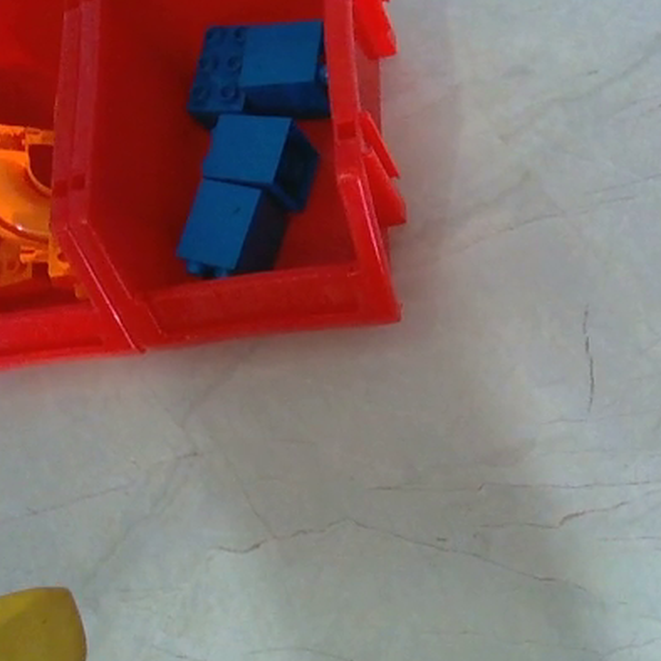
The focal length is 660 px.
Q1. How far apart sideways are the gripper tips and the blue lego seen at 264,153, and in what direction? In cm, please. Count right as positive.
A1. -6.1

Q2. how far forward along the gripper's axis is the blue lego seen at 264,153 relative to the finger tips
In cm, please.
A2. 23.7

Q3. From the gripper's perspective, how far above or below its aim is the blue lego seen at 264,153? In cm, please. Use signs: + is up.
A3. 3.1

